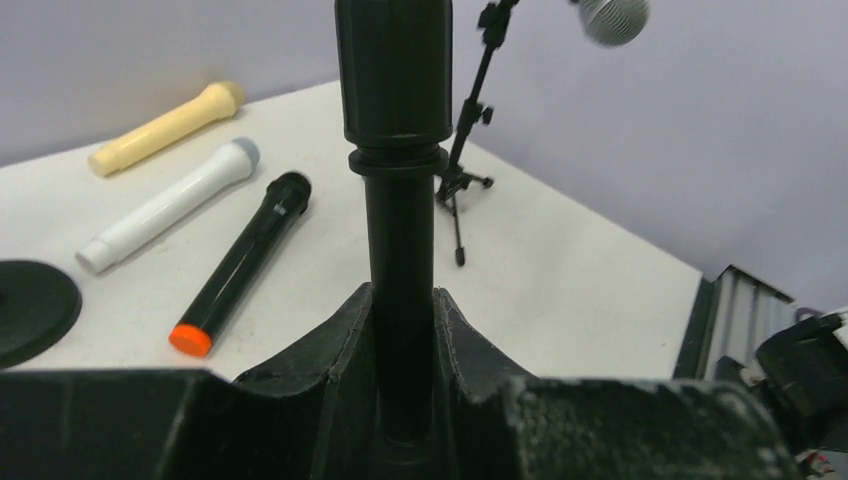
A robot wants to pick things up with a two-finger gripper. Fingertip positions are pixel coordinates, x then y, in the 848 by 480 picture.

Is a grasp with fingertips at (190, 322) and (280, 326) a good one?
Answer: No

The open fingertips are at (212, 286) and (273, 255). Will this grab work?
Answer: No

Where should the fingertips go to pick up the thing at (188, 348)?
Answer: [[223, 245], [291, 258]]

